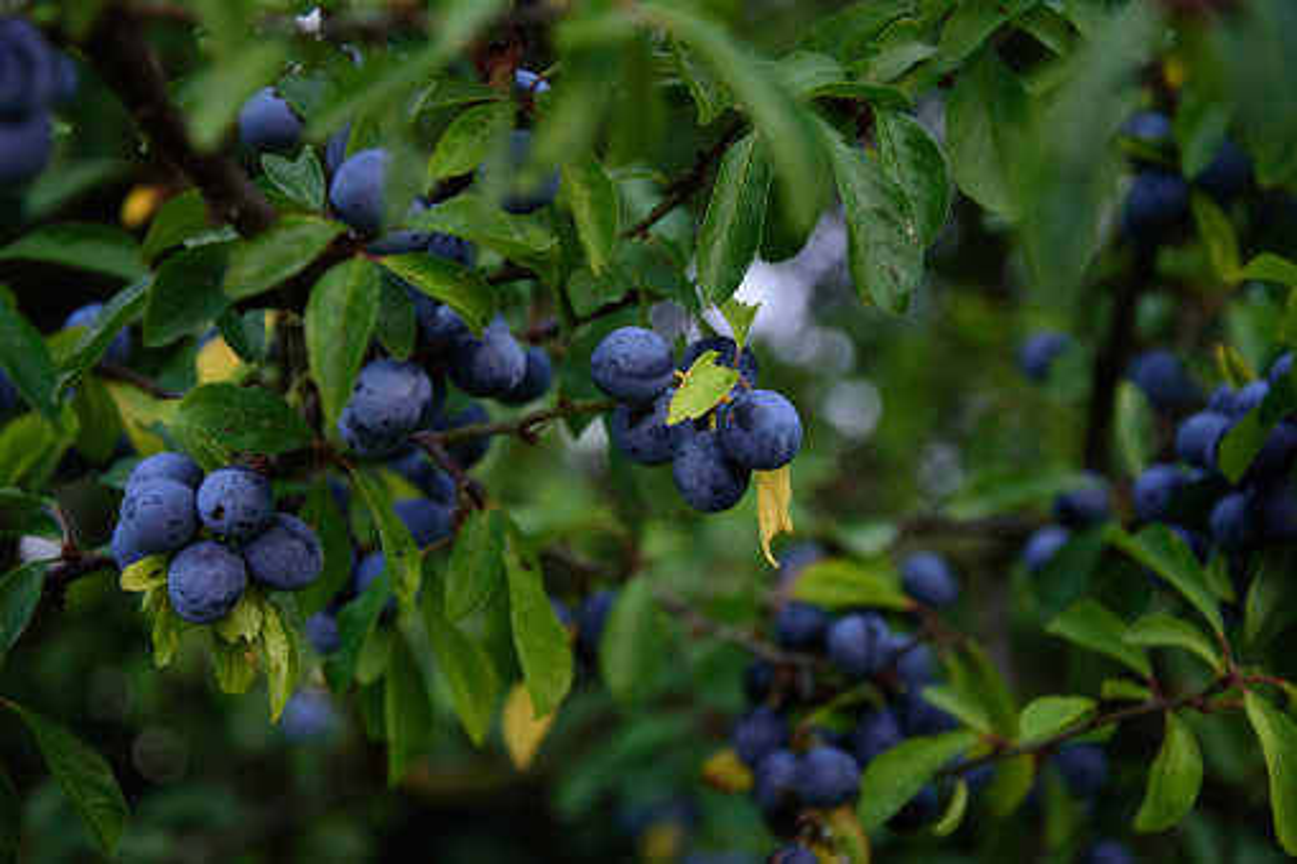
Report the depth value at the brown branch near (171, 126).
Options: 43 centimetres | 31 centimetres | 22 centimetres | 15 centimetres
=> 22 centimetres
What's the 3D distance the spot at pixel (131, 426) to the brown branch near (171, 126)?
Options: 11 centimetres | 5 centimetres
=> 11 centimetres
How far away from the viewer does the green leaf near (877, 230) sit?
Options: 15 centimetres | 25 centimetres
=> 25 centimetres
